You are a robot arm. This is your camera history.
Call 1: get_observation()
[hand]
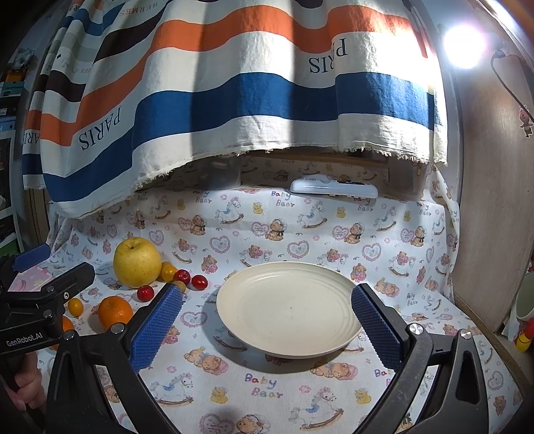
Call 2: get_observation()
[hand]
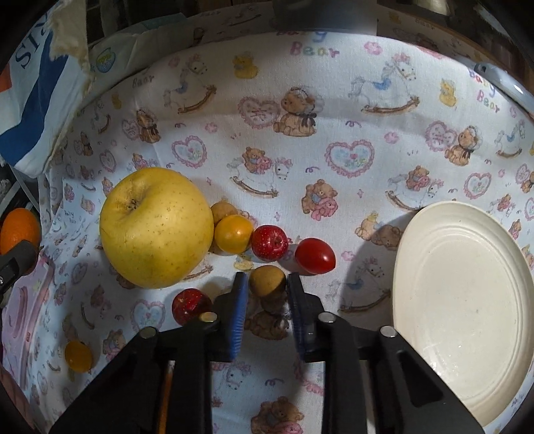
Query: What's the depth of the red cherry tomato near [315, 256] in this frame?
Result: 129 mm.
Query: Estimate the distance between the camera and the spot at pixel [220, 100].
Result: 119 mm.
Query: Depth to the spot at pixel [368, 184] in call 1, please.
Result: 288 mm.
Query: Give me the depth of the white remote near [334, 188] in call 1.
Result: 294 mm.
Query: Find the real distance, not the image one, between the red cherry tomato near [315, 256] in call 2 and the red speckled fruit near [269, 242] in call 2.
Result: 32 mm.
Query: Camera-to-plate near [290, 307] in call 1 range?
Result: 258 mm.
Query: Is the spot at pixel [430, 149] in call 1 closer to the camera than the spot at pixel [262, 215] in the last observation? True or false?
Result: False.
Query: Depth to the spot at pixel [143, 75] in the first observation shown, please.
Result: 192 mm.
